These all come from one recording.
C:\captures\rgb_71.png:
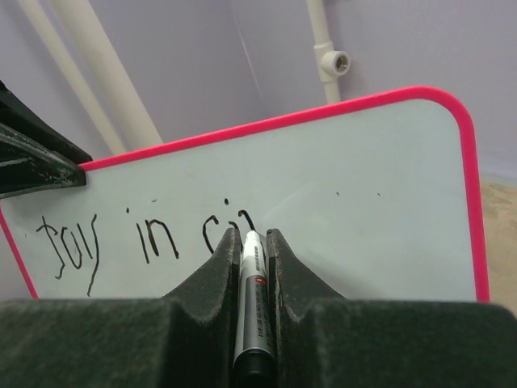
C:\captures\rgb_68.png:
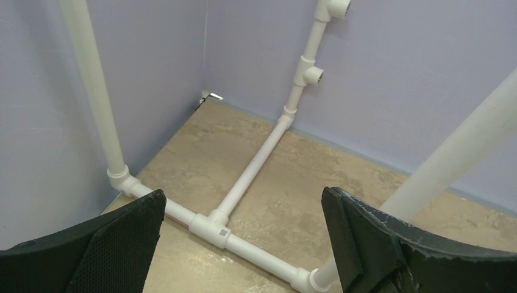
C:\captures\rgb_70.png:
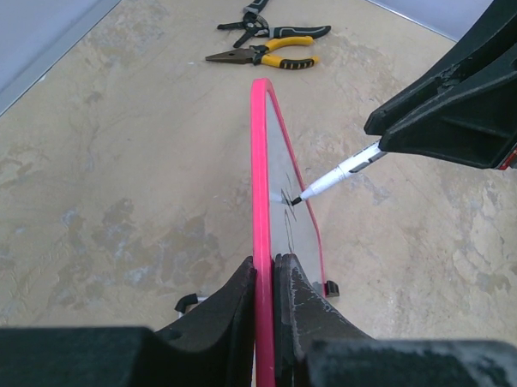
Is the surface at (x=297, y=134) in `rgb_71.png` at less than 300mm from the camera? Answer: Yes.
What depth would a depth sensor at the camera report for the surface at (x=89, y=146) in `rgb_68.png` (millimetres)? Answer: The depth of the surface at (x=89, y=146) in `rgb_68.png` is 403mm.
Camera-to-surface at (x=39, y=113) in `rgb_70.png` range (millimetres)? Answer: The estimated depth of the surface at (x=39, y=113) in `rgb_70.png` from the camera is 471mm.
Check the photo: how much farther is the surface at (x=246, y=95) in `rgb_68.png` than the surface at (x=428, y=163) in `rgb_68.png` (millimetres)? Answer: The difference in camera distance, the surface at (x=246, y=95) in `rgb_68.png` minus the surface at (x=428, y=163) in `rgb_68.png`, is 497mm.
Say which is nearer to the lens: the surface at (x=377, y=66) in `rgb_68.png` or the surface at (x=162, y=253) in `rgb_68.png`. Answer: Between the surface at (x=162, y=253) in `rgb_68.png` and the surface at (x=377, y=66) in `rgb_68.png`, the nearer to the camera turns out to be the surface at (x=162, y=253) in `rgb_68.png`.
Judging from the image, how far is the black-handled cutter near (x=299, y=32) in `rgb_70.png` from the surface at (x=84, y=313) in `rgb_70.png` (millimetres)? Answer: The vector from the black-handled cutter near (x=299, y=32) in `rgb_70.png` to the surface at (x=84, y=313) in `rgb_70.png` has a length of 471mm.
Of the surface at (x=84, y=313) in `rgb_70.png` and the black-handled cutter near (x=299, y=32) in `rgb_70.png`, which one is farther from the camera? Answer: Comparing how far the black-handled cutter near (x=299, y=32) in `rgb_70.png` and the surface at (x=84, y=313) in `rgb_70.png` are from the camera, the farther is the black-handled cutter near (x=299, y=32) in `rgb_70.png`.
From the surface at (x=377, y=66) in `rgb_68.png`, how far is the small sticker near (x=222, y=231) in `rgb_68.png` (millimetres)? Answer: The estimated distance from the small sticker near (x=222, y=231) in `rgb_68.png` to the surface at (x=377, y=66) in `rgb_68.png` is 456mm.
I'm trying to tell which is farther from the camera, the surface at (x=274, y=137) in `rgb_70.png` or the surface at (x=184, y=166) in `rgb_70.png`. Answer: Looking at the surface at (x=274, y=137) in `rgb_70.png` and the surface at (x=184, y=166) in `rgb_70.png`, the one further back is the surface at (x=184, y=166) in `rgb_70.png`.
